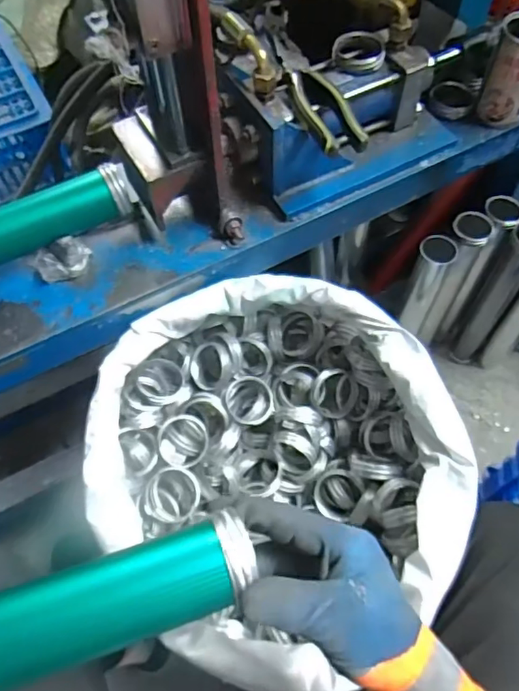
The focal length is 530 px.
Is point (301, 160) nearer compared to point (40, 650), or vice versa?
point (40, 650)

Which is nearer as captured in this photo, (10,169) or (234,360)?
(234,360)

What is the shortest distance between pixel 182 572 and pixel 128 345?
30.7cm

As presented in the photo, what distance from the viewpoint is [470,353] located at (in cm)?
103.2

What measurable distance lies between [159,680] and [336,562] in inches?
24.47

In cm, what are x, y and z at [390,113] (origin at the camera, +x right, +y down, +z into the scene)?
(15.5, -27.4, 62.9)

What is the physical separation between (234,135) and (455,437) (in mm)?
386

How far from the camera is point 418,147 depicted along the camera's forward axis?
65.2 centimetres

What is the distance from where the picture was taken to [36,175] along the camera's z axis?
82.7 centimetres

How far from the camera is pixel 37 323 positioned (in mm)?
547

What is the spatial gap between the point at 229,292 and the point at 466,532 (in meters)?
0.341

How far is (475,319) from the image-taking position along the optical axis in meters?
0.966

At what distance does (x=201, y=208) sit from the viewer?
606 millimetres

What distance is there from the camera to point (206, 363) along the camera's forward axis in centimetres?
66.9

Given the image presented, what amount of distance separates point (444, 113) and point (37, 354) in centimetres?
57.3

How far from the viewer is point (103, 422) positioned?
0.547m

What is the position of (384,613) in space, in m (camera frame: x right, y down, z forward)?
(0.074, 0.159, 0.315)

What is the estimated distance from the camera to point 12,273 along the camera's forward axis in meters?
0.569

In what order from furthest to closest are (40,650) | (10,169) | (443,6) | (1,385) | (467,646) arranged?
(10,169) > (443,6) > (1,385) > (467,646) > (40,650)

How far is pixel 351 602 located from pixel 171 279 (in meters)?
0.376

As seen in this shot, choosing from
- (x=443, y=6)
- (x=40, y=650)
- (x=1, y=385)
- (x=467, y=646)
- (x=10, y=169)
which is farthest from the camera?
(x=10, y=169)

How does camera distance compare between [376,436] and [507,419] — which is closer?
[376,436]

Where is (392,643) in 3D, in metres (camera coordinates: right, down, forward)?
(0.078, 0.174, 0.311)
